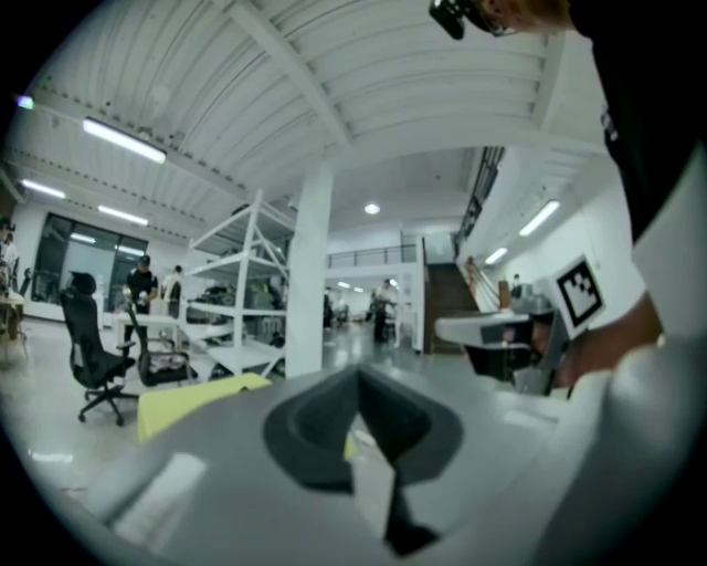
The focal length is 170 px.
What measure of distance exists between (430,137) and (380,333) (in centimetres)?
371.0

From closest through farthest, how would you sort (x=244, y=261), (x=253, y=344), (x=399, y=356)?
1. (x=244, y=261)
2. (x=253, y=344)
3. (x=399, y=356)

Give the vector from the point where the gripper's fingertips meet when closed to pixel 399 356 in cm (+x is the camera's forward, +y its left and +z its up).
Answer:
(254.6, -73.4, -118.7)

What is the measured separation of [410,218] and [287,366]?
7.095 m

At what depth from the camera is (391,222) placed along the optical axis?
283.65 inches

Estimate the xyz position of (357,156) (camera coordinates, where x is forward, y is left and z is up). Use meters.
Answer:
(1.546, -0.018, 1.380)

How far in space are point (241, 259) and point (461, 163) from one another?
6.827m

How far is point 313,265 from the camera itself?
4.853ft

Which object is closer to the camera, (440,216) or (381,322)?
(381,322)

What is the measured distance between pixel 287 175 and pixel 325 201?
0.813 metres

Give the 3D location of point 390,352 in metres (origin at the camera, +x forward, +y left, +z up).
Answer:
(2.933, -0.646, -1.272)

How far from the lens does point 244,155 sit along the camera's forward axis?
5.279 ft

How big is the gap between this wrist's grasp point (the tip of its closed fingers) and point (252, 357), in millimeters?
1576

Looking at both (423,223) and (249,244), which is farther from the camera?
(423,223)

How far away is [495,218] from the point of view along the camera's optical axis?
2.436 meters

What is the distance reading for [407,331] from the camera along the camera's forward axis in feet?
13.327

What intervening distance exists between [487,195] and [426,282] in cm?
238.4

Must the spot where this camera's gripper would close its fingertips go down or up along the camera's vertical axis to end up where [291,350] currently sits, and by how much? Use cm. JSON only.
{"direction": "down", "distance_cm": 53.5}

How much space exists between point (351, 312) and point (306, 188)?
6.126 meters

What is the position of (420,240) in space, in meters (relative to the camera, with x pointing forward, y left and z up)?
(3.257, -1.335, 0.897)

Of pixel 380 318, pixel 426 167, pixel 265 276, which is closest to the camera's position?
pixel 265 276

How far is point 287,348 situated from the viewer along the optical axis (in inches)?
53.45

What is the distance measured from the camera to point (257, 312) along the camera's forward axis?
1191 mm

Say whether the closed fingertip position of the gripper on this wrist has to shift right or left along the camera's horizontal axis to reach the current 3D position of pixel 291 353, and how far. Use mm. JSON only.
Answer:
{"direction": "left", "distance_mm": 572}

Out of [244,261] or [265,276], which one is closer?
[244,261]

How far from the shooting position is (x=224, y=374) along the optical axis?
135.2cm

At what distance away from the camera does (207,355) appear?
1988 millimetres
